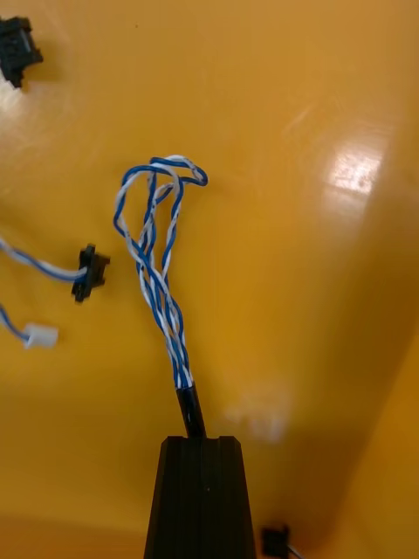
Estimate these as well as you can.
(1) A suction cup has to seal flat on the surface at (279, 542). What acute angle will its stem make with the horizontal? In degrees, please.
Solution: 84
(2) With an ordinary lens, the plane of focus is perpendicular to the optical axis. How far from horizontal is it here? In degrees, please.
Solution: 14
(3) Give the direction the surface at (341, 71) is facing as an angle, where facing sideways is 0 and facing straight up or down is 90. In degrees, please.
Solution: 90
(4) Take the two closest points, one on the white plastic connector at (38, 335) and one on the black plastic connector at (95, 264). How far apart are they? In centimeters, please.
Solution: 1.5
